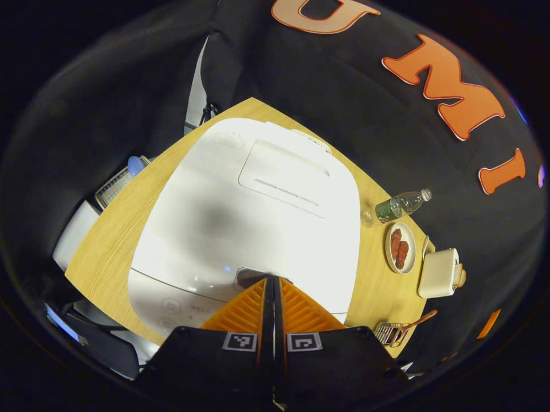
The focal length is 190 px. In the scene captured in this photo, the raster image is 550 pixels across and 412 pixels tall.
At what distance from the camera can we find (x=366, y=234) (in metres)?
0.484

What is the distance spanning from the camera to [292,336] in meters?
0.060

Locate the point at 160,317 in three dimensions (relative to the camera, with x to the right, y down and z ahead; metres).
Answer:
(-0.088, 0.098, 0.095)

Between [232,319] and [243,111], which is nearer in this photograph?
[232,319]

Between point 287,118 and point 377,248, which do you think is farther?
point 287,118

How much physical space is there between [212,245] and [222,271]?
2.6cm

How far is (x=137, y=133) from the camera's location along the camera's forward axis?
63.0 centimetres

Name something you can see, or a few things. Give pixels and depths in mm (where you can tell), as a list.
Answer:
- water bottle (401, 205)
- dark button (246, 277): 143 mm
- white rice cooker (247, 212): 173 mm
- white toaster (437, 273)
- wooden spoon (420, 317)
- wire chopstick holder (389, 333)

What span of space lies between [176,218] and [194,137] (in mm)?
390

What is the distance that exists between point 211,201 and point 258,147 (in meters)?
0.101

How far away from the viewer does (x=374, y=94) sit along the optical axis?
0.389 metres

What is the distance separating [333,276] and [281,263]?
0.062m

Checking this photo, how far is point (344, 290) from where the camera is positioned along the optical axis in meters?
0.172

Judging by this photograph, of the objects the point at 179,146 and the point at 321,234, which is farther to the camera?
the point at 179,146

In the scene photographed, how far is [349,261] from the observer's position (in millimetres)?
191

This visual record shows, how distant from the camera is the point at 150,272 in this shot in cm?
10.9

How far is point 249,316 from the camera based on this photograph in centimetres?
8.4

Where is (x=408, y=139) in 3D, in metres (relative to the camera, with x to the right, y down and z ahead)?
(0.428, -0.242, 0.437)
